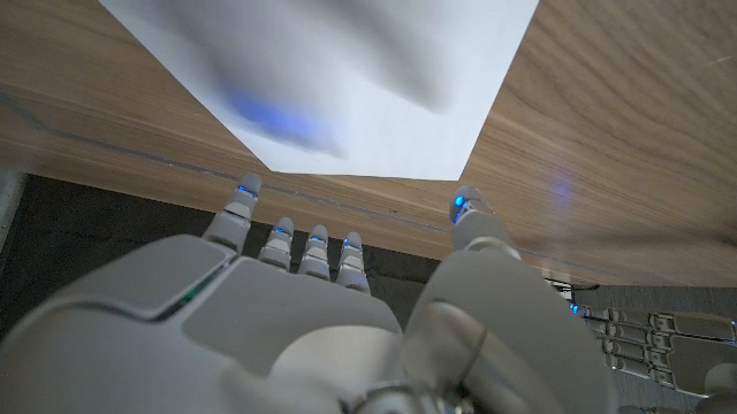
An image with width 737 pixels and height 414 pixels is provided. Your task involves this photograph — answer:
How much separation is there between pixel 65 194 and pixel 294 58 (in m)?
0.708

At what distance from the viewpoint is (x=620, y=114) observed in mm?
159

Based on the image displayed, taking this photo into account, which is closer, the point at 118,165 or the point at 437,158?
the point at 437,158

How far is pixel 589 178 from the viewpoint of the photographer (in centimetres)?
23.1

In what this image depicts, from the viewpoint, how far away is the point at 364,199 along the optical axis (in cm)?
35.8

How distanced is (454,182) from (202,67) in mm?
235

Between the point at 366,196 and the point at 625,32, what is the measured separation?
0.261 meters

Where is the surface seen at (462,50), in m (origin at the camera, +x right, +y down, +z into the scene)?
(0.051, -0.078, 0.132)

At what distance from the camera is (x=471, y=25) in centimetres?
12.1

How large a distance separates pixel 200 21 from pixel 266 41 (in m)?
0.034

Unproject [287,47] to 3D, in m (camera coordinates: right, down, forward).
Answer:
(-0.043, -0.087, 0.145)

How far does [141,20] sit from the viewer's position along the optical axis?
0.142 m

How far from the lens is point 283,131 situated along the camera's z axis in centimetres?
22.4

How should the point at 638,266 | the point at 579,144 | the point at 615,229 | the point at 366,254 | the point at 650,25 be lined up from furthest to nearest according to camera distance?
1. the point at 366,254
2. the point at 638,266
3. the point at 615,229
4. the point at 579,144
5. the point at 650,25

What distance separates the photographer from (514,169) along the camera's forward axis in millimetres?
233

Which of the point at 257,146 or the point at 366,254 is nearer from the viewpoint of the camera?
the point at 257,146

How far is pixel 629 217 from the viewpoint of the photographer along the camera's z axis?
0.300 m

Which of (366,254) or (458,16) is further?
(366,254)

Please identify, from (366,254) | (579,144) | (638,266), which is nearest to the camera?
(579,144)

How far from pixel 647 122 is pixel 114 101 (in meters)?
0.400

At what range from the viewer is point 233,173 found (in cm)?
33.1

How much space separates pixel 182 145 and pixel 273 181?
0.336 ft

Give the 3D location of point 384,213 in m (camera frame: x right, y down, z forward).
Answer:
(0.033, 0.000, 0.406)
